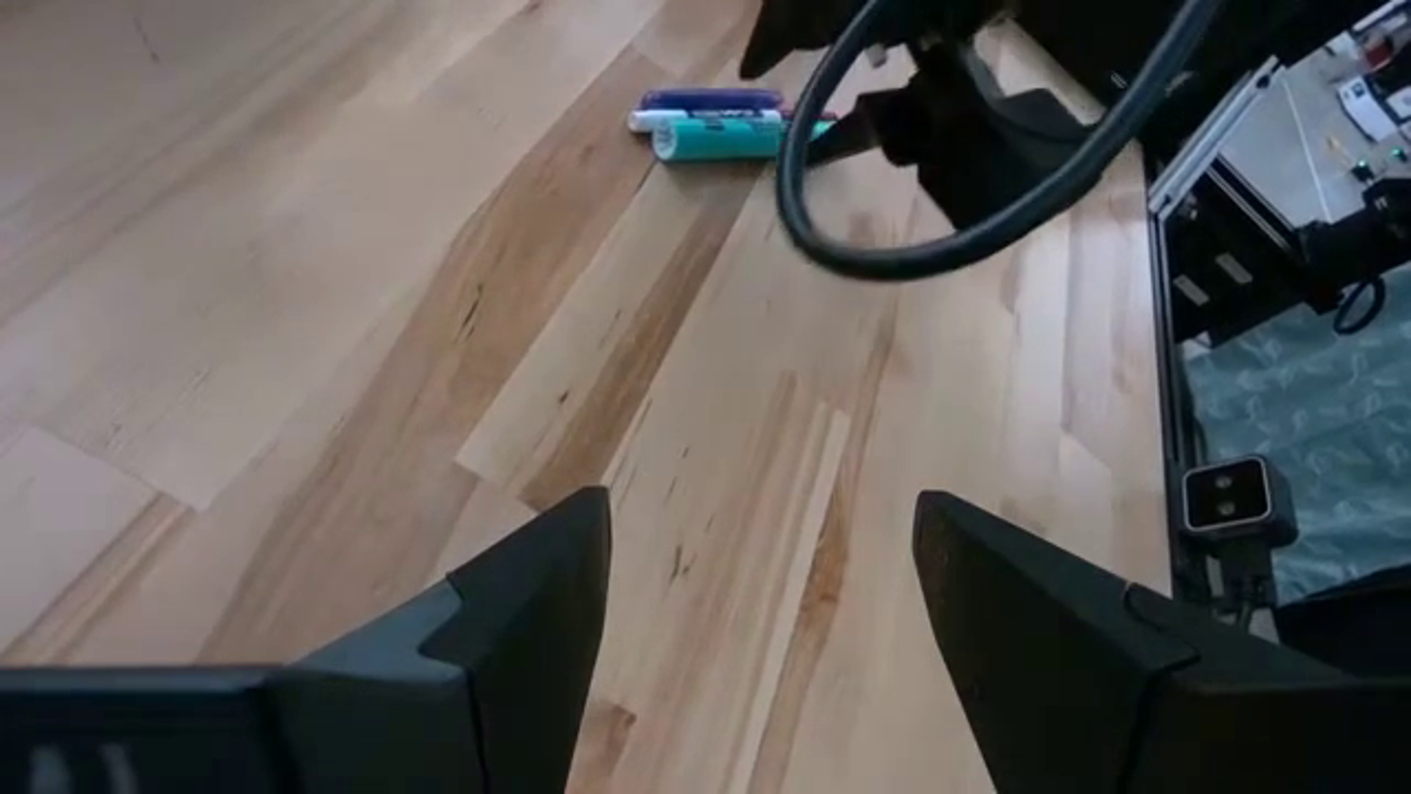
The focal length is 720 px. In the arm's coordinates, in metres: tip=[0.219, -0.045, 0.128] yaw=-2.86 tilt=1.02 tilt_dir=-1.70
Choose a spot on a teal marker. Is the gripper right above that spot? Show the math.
Teal marker: at (688, 140)
Where the gripper would land: (498, 672)
Gap right in the image ≈ 0.042 m
Gap up in the image ≈ 0.228 m
Image right, in the arm's axes = (cos(yaw), sin(yaw)) = (cos(-2.86), sin(-2.86)) = (-0.961, -0.278)
Image up, in the arm's axes = (-sin(yaw), cos(yaw)) = (0.278, -0.961)
Move = gap right × image right + gap up × image up = 0.042 × (-0.961, -0.278) + 0.228 × (0.278, -0.961) = (0.023, -0.231) m
New position = tip + move = (0.219, -0.045) + (0.023, -0.231) = (0.242, -0.276) m
Distance to move = √(0.023² + (-0.231)²) = 0.232 m
Lined up (within 0.02 m)? 0.232 ≥ 0.02, so no
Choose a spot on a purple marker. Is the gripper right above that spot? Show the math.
Purple marker: at (677, 98)
Where the gripper would land: (498, 672)
Gap right in the image ≈ 0.037 m
Gap up in the image ≈ 0.258 m
Image right, in the arm's axes = (cos(yaw), sin(yaw)) = (cos(-2.86), sin(-2.86)) = (-0.961, -0.278)
Image up, in the arm's axes = (-sin(yaw), cos(yaw)) = (0.278, -0.961)
Move = gap right × image right + gap up × image up = 0.037 × (-0.961, -0.278) + 0.258 × (0.278, -0.961) = (0.036, -0.258) m
New position = tip + move = (0.219, -0.045) + (0.036, -0.258) = (0.255, -0.303) m
Distance to move = √(0.036² + (-0.258)²) = 0.260 m
Lined up (within 0.02 m)? 0.260 ≥ 0.02, so no
